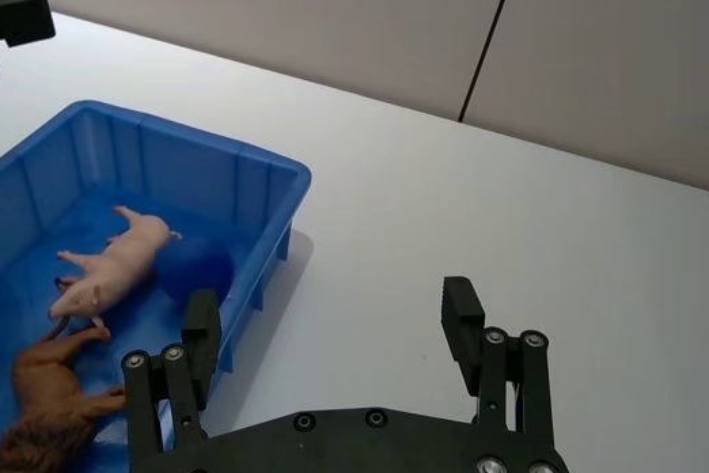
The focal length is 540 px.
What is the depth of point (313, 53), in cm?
57.9
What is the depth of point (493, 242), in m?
0.433
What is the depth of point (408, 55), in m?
0.545
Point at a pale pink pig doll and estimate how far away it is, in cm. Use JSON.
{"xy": [114, 271], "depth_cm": 32.2}
